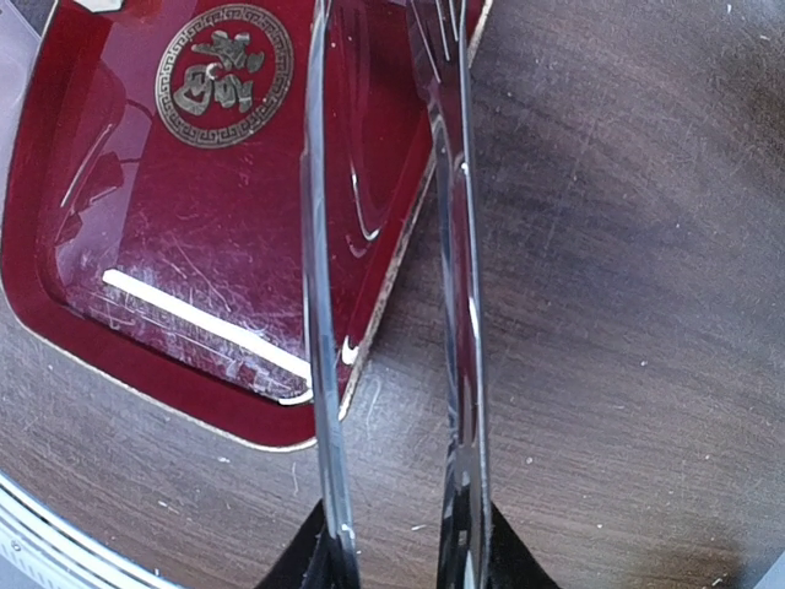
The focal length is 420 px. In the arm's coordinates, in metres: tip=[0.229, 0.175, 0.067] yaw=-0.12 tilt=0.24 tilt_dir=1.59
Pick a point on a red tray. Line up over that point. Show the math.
Red tray: pixel (151, 226)
Spot straight below the gripper: (409, 411)
Gap right in the picture ≈ -0.095 m
Gap up in the picture ≈ 0.072 m
Picture right, in the arm's axes = (cos(yaw), sin(yaw)) = (cos(-0.12), sin(-0.12)) = (0.993, -0.120)
Picture up, in the arm's axes = (-sin(yaw), cos(yaw)) = (0.120, 0.993)
Move = gap right × picture right + gap up × picture up = -0.095 × (0.993, -0.120) + 0.072 × (0.120, 0.993) = (-0.086, 0.083) m
Target = tip + move = (0.229, 0.175) + (-0.086, 0.083) = (0.143, 0.258) m
Distance to move = √((-0.086)² + 0.083²) = 0.120 m
Already lined up (within 0.02 m)? 0.120 ≥ 0.02, so no
